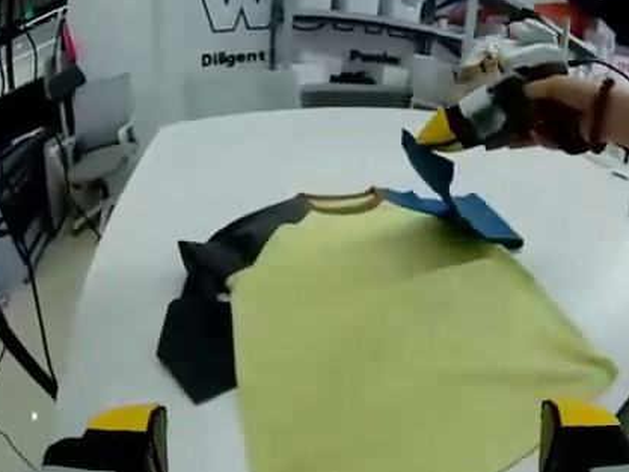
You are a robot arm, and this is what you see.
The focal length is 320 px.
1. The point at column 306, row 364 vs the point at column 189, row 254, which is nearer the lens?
The point at column 306, row 364
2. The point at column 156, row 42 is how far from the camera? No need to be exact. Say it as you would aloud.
Seventy-five inches
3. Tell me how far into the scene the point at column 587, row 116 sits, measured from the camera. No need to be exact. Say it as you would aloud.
Eight inches
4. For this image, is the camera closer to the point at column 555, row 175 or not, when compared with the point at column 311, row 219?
No
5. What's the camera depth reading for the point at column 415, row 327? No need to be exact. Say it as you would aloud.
Eleven inches
